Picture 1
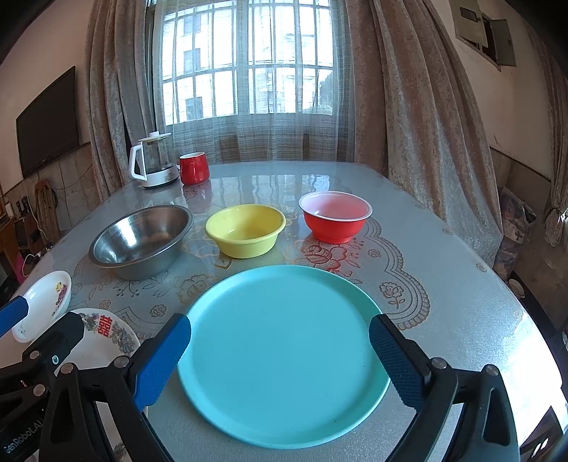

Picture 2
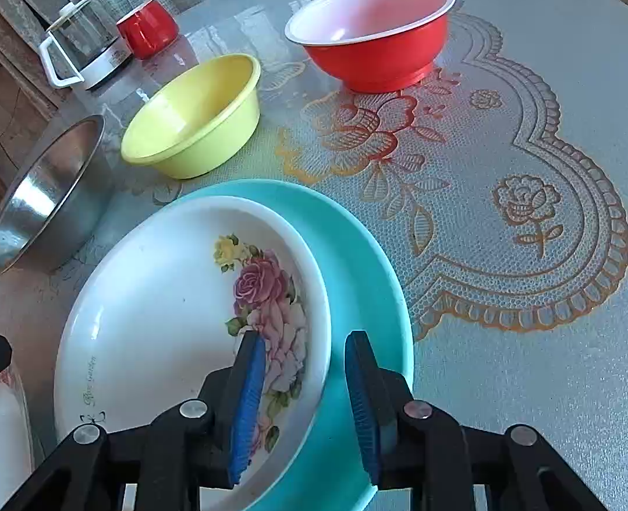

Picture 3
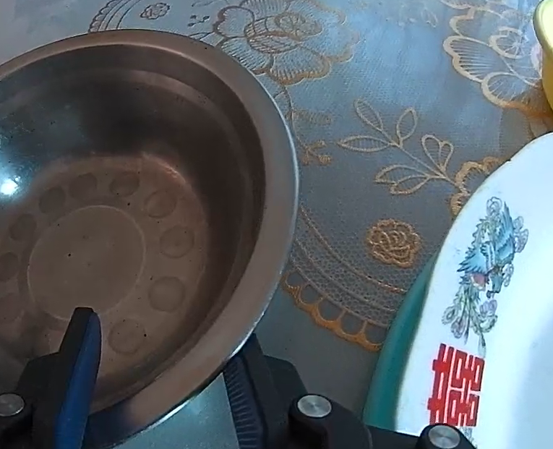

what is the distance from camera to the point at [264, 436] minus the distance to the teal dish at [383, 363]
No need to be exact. About -61 millimeters.
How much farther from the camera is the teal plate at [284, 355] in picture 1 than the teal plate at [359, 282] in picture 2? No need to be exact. 38 millimeters.
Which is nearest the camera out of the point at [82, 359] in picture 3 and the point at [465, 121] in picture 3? The point at [82, 359] in picture 3.
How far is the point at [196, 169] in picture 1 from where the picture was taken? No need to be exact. About 592 millimeters.
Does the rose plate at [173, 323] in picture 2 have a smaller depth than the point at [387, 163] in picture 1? Yes.
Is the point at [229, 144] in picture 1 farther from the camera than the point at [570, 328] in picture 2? Yes.
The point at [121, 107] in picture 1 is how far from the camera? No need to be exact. About 761 millimeters.
